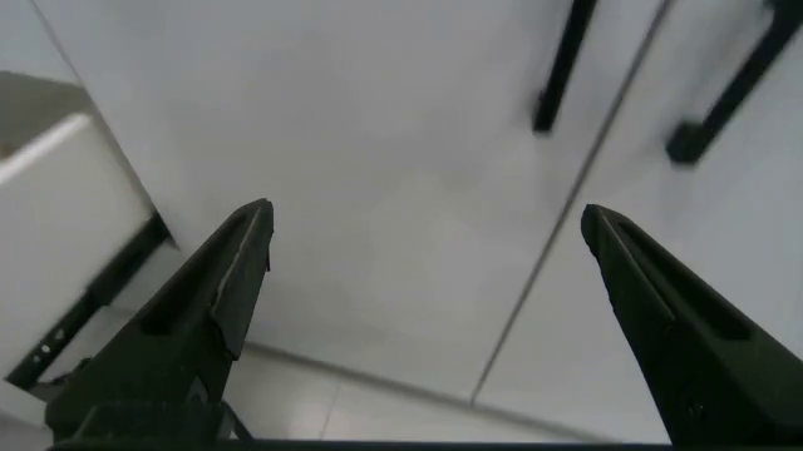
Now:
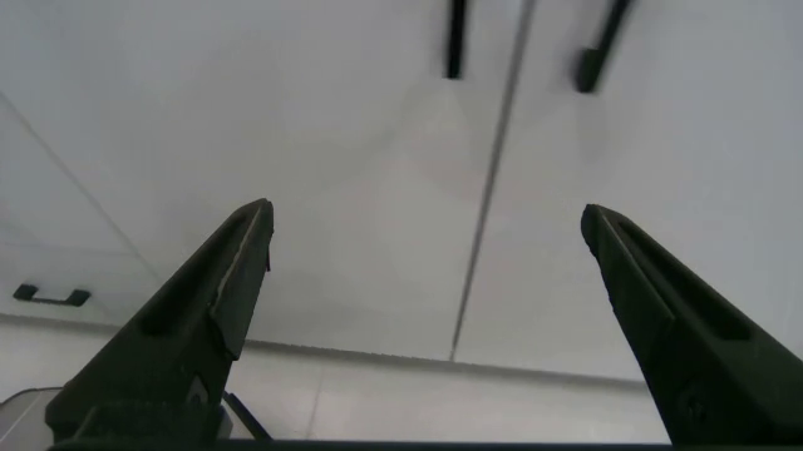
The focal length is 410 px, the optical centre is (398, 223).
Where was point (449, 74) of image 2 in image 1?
[535, 126]
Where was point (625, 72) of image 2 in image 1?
[725, 148]
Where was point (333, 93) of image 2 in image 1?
[411, 125]
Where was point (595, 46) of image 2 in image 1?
[703, 122]
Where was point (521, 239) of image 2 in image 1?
[571, 294]
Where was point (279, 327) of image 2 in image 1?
[300, 337]
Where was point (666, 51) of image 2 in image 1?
[776, 135]
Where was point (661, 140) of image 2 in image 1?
[747, 221]
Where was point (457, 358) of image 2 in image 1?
[479, 397]
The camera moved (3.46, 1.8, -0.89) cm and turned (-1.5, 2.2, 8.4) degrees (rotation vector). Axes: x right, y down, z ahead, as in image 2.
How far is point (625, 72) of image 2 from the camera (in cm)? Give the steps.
In image 1: (725, 148)
Lens distortion: small
With the camera's turn undone = (725, 148) rotated by (1.5, -2.2, -8.4) degrees = (687, 94)
Parallax in x = 687 - 625 = 62 px
Pixels from centre = 687 - 398 = 289 px
Depth = (focal length · move right - pixels from centre · move ahead) / parallax = (410 · 3.46 - 289 · (-0.89)) / 62 = (1418.6 - (-257.21)) / 62 = 1675.81 / 62 = 27.0 cm
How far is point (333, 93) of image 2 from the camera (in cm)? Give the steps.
In image 1: (411, 125)
Lens distortion: small
With the camera's turn undone = (411, 125) rotated by (1.5, -2.2, -8.4) degrees = (380, 114)
Parallax in x = 380 - 333 = 47 px
Pixels from centre = 380 - 398 = -18 px
Depth = (focal length · move right - pixels from centre · move ahead) / parallax = (410 · 3.46 - (-18) · (-0.89)) / 47 = (1418.6 - 16.02) / 47 = 1402.58 / 47 = 29.8 cm
